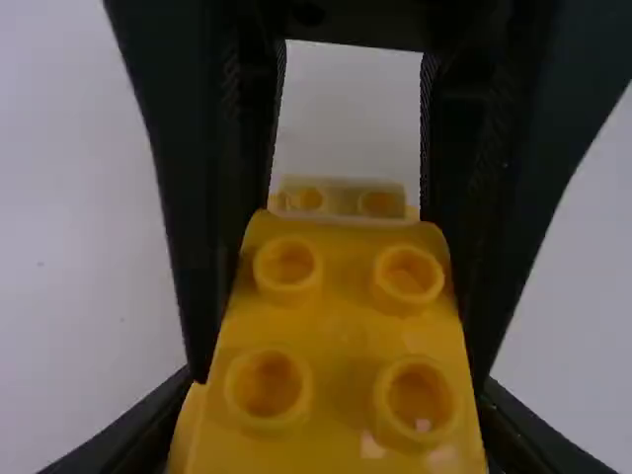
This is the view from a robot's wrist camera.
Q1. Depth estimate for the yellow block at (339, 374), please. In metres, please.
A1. 0.051 m

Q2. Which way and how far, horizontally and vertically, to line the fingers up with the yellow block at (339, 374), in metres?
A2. right: 0.001 m / up: 0.035 m

